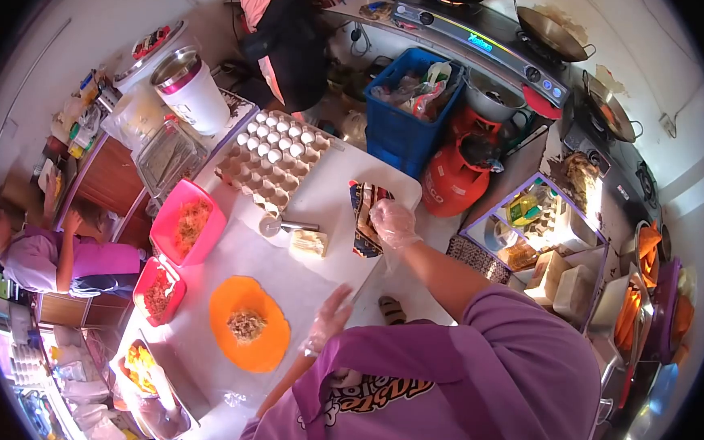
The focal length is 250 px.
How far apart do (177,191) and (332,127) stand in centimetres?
118.4

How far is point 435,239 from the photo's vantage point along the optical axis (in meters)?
1.317

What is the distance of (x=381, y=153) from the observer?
1318mm

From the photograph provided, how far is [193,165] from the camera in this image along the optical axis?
2.197ft

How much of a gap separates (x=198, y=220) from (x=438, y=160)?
100.2cm

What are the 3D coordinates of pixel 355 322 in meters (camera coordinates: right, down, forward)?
(0.020, 0.528, 1.204)

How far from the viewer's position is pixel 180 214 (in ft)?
2.053

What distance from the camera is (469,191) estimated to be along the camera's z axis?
1.070 m

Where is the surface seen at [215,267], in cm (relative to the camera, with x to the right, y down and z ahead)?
(-40.0, 14.1, 64.2)

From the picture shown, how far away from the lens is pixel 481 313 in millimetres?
309

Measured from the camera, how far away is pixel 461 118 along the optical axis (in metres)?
1.117

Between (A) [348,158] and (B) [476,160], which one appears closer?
(A) [348,158]

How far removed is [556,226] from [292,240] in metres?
1.005

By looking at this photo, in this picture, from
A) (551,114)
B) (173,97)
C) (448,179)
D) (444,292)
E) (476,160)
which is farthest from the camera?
(448,179)

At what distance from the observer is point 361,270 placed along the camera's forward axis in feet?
2.046

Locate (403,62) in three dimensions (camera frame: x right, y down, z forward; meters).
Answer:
(0.275, -0.841, 1.112)

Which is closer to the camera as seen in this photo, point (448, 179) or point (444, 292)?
point (444, 292)

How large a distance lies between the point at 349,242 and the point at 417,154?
70.3 cm

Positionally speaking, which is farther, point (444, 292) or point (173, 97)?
point (173, 97)

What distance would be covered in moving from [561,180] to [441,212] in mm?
710

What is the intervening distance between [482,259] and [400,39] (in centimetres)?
140.7

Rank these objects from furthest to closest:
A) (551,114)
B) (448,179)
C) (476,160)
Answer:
1. (448,179)
2. (476,160)
3. (551,114)

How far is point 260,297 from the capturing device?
1.968 feet
